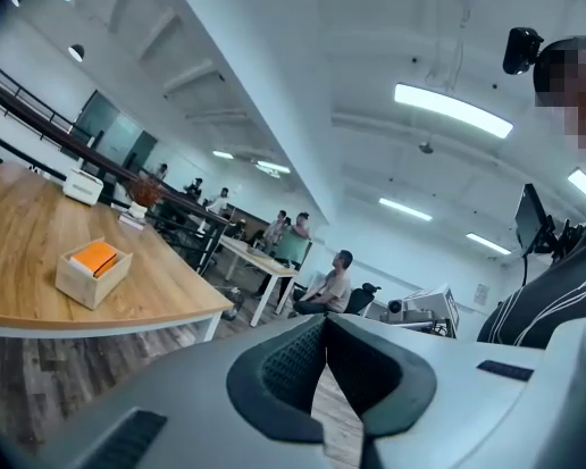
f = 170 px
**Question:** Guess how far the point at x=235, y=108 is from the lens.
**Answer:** ~3928 millimeters

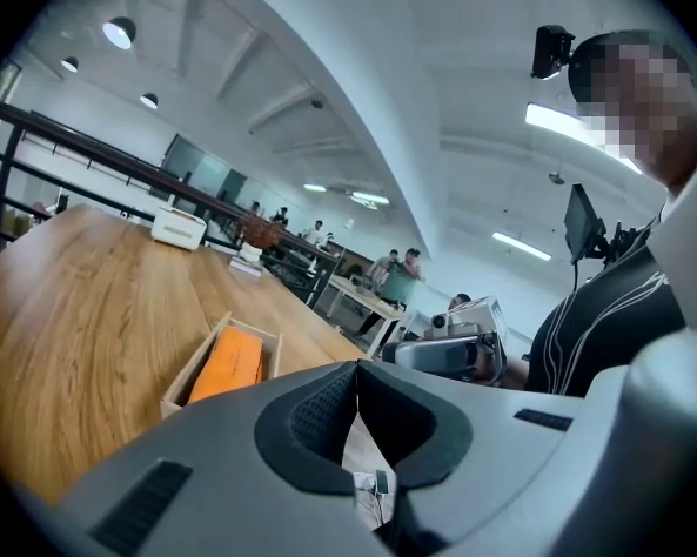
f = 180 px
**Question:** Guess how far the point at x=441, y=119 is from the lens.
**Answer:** ~1958 millimeters

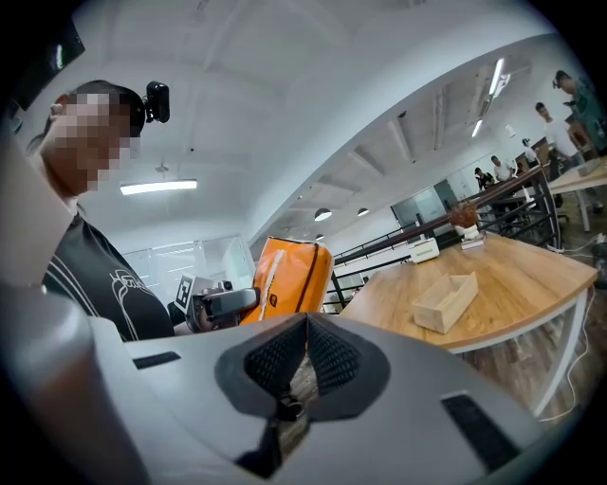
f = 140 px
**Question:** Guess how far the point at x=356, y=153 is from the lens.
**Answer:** ~3789 millimeters

